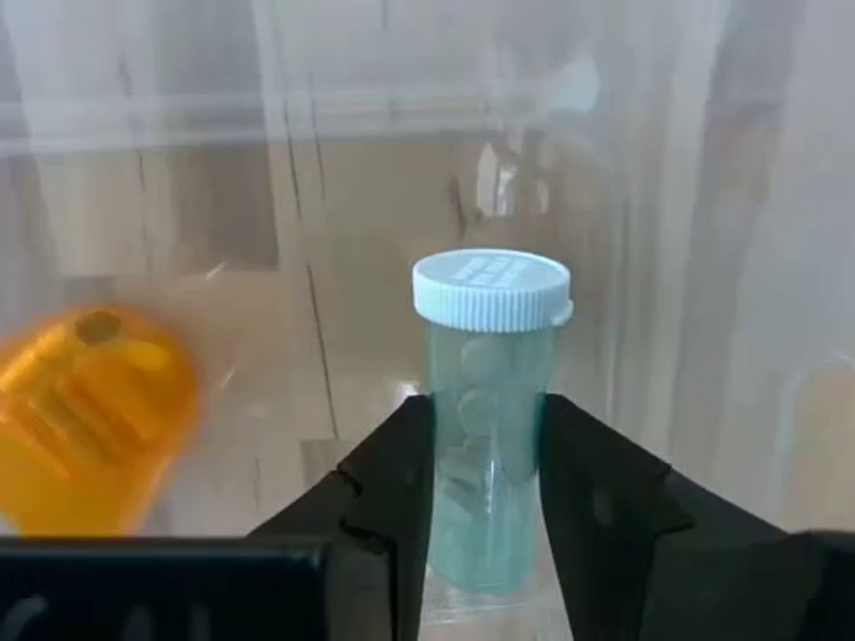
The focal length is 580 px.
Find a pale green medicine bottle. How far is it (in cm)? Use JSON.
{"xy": [492, 292], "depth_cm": 9.0}
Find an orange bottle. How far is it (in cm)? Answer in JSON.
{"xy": [52, 419], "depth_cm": 10.5}
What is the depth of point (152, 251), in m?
0.120
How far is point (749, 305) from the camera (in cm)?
13.4
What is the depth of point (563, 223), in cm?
12.5
